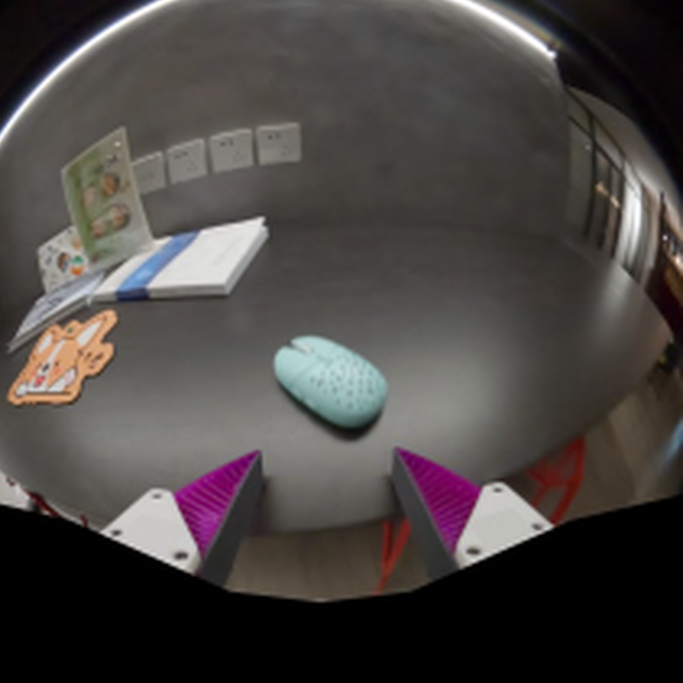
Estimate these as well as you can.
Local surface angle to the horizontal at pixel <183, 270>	1 degree
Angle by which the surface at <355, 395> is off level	24 degrees
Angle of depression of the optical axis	42 degrees
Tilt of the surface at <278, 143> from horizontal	90 degrees
